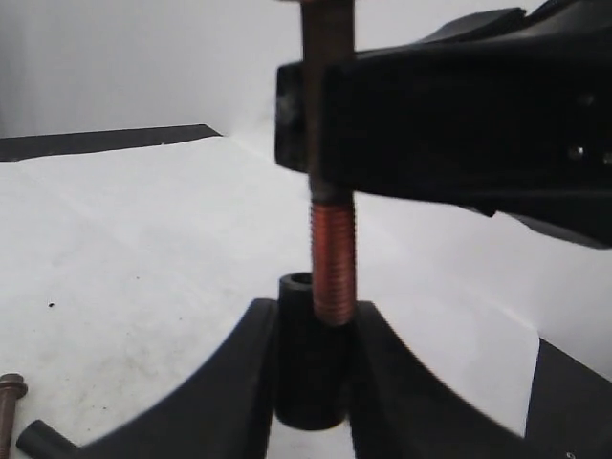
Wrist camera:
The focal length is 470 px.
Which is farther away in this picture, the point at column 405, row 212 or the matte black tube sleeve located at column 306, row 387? the point at column 405, row 212
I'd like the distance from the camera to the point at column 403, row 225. approximately 0.71 metres
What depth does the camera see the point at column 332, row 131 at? approximately 0.08 metres
